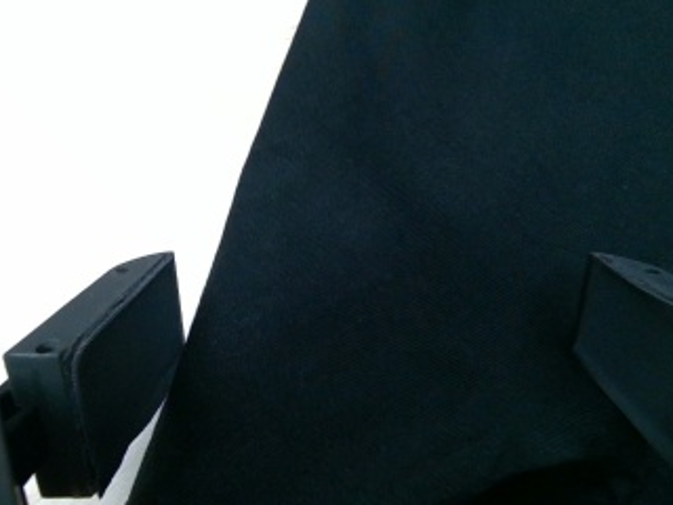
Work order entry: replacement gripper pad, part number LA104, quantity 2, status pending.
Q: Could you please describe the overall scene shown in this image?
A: The image is a close-up view of a dark, nearly black piece of fabric that fills most of the frame. Two dark gripper fingers are visible at the left and right edges. A bright white area occupies the upper left.
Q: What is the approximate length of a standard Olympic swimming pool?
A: A standard Olympic swimming pool is 50 metres long.
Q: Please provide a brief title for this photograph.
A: Dark Fabric Between Gripper Jaws
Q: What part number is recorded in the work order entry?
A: LA104
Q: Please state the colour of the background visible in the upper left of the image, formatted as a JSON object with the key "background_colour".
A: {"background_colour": "white"}
Q: The dark fabric seen at 478,261 is how far from the camera? In centimeters, please. Number only.
A: 13
Q: In the actual world, point 476,167 is how far from the dark fabric seen at 478,261? In centimeters, please. Number only.
A: 3
Q: Along the camera's viewing axis, how much farther is point 318,198 than point 638,306? In centimeters, please. Number only.
A: 5
